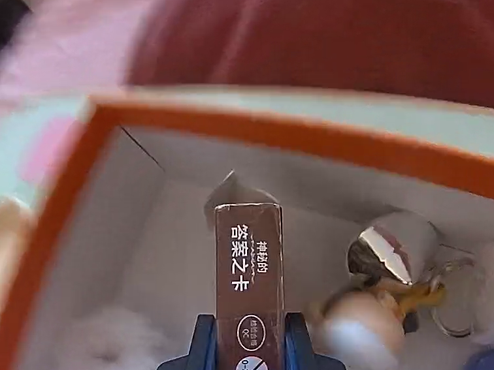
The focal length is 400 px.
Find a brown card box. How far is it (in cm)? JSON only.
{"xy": [249, 277], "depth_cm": 11.7}
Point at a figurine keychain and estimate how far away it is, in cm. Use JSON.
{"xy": [367, 322], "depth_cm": 11.8}
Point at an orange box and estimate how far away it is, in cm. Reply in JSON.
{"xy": [445, 166], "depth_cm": 10.5}
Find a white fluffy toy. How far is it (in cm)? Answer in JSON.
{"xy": [112, 355], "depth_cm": 15.8}
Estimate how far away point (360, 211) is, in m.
0.15
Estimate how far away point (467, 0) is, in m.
0.16
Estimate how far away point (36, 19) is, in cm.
82.0
